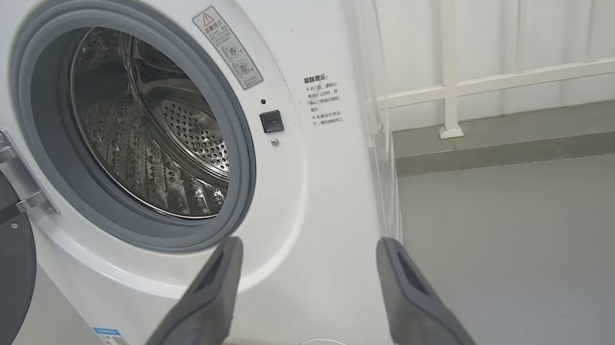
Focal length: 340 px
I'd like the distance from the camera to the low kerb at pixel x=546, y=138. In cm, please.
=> Its depth is about 96.7 cm.
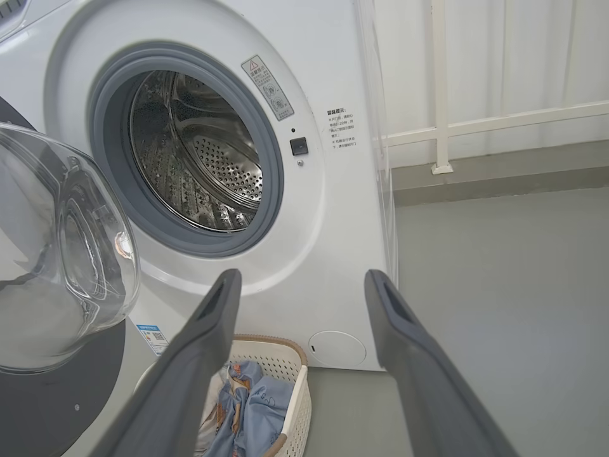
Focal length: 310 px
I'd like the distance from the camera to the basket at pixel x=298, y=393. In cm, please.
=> Its depth is about 41.7 cm.
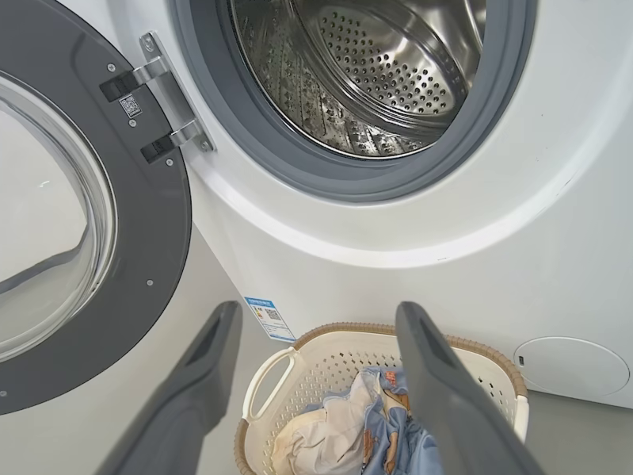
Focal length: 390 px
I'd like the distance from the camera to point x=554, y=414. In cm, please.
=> Its depth is about 42.7 cm.
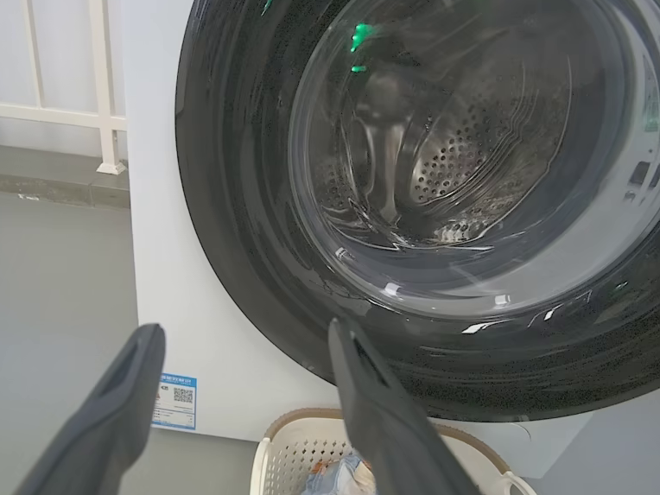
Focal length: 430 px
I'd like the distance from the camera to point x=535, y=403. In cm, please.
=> Its depth is about 43.6 cm.
